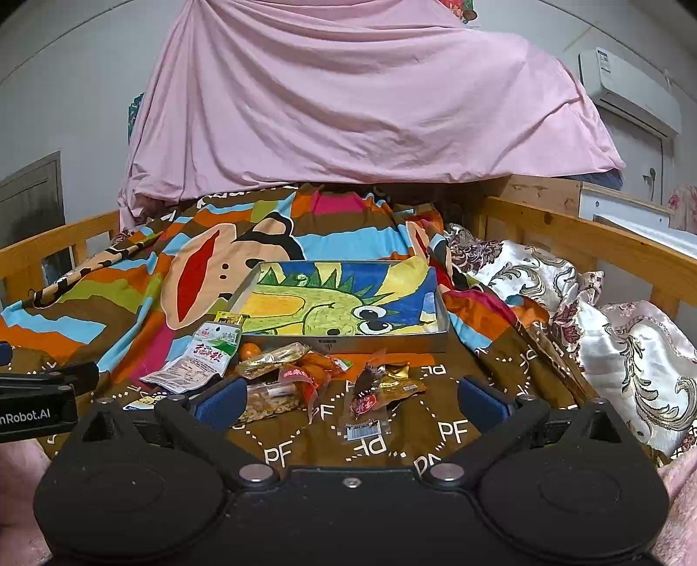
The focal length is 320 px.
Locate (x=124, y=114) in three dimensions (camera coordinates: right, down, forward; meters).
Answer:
(-0.971, -0.792, 0.965)

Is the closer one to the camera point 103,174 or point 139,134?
point 139,134

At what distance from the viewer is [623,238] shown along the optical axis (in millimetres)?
356

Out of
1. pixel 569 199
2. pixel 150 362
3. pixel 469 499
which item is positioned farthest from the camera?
pixel 569 199

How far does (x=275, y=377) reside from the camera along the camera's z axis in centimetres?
35.9

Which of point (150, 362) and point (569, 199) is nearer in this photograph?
point (150, 362)

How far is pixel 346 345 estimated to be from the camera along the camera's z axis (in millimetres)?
442

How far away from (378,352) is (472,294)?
197 mm

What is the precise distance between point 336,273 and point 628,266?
20.99 inches

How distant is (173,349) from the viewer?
0.439 metres

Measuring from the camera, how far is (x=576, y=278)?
415mm

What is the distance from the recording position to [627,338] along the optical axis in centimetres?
26.4

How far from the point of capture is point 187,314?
529mm

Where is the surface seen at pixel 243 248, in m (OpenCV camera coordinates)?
(-0.239, -0.113, 0.685)

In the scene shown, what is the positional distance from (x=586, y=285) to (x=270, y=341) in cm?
47.2

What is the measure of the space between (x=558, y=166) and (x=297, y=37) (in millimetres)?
849

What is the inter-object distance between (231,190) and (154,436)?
91.3 centimetres

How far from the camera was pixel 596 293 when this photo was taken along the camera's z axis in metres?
0.377

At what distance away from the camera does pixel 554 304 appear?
43.1cm

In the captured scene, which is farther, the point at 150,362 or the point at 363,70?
the point at 363,70

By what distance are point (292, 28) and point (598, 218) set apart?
3.271 ft

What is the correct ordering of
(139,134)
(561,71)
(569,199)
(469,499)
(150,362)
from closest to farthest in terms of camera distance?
(469,499), (150,362), (569,199), (561,71), (139,134)

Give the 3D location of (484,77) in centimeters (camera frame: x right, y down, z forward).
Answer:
(35.1, -58.9, 66.0)
